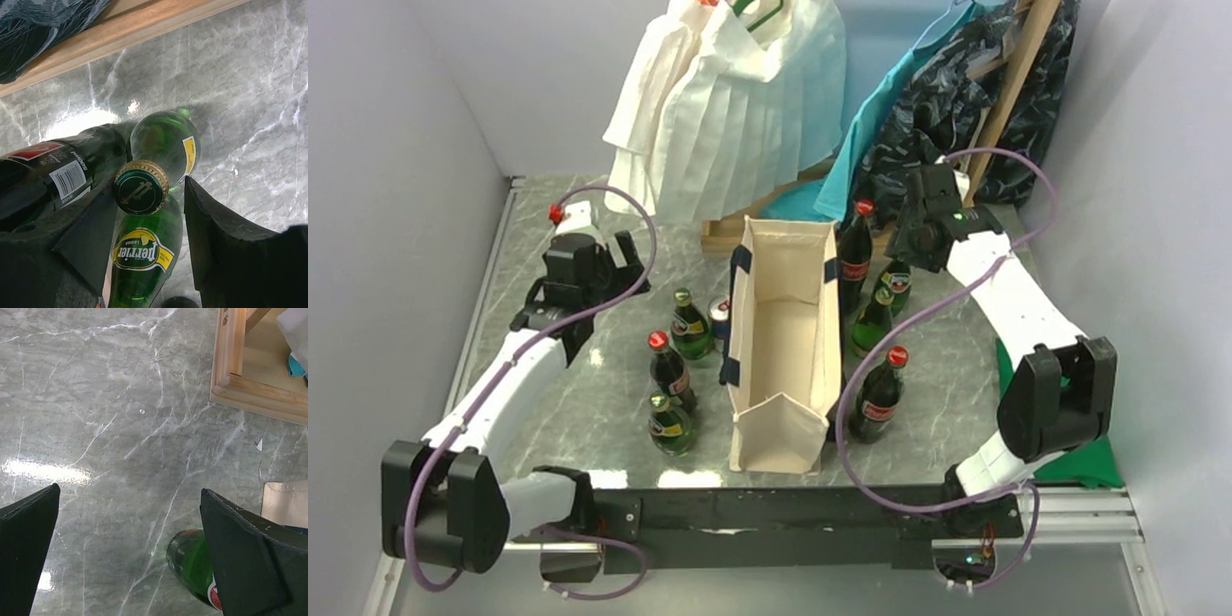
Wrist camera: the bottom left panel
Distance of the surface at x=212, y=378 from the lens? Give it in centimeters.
Approx. 35.8 cm

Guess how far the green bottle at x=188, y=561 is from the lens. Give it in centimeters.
Approx. 24.4 cm

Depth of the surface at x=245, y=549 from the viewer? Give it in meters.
Approx. 0.088 m

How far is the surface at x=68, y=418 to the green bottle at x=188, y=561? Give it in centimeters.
Approx. 20.9 cm

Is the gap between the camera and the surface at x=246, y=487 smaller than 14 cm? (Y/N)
N

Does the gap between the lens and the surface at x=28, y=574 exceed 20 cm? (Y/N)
N

